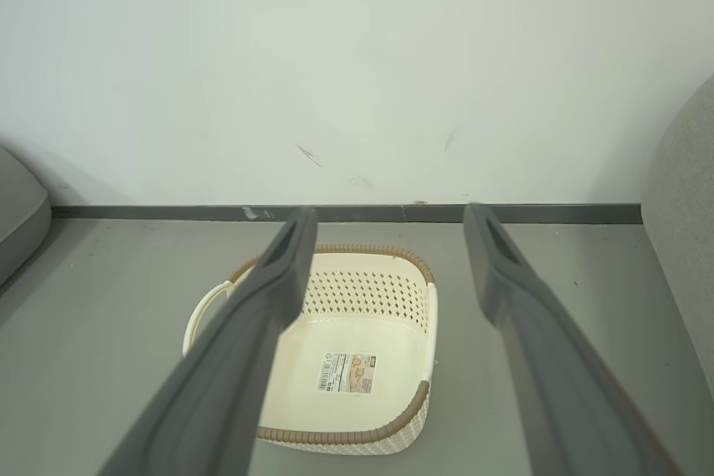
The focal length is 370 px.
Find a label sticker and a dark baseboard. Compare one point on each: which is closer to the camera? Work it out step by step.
Label sticker: at (348, 368), depth ≈ 51.8 cm
Dark baseboard: at (545, 214), depth ≈ 61.2 cm
Compare the depths: 51.8 < 61.2
Answer: label sticker
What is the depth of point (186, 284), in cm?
70.8
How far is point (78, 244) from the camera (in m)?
0.87
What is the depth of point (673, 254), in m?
0.39
